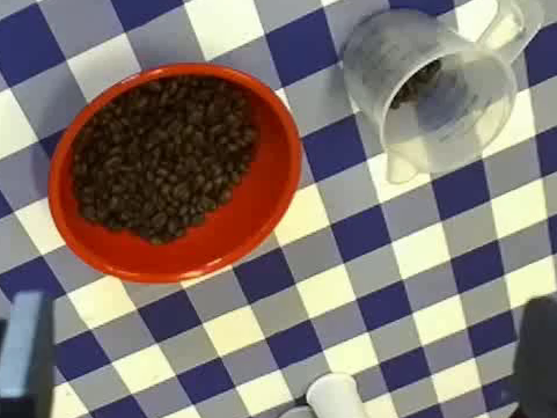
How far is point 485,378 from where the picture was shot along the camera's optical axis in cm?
81.9

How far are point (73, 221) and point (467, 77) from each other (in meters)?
0.27

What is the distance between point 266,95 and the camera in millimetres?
525

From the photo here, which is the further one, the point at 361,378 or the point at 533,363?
the point at 361,378

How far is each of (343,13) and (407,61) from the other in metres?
0.07

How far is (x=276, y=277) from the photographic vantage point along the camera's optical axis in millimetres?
676

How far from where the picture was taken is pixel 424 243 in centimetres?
70.1

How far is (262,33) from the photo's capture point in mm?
554

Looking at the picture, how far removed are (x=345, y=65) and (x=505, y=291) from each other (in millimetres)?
283

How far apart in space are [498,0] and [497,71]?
0.152 ft

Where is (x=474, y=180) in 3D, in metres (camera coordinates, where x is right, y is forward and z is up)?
(0.143, 0.679, 0.021)

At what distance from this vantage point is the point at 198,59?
1.804 feet

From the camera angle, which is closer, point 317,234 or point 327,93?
point 327,93

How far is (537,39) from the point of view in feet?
2.04

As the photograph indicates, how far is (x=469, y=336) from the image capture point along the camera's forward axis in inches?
30.69

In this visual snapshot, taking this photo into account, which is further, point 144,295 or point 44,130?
point 144,295

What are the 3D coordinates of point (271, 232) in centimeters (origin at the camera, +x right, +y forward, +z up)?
(-0.6, 59.2, -1.6)
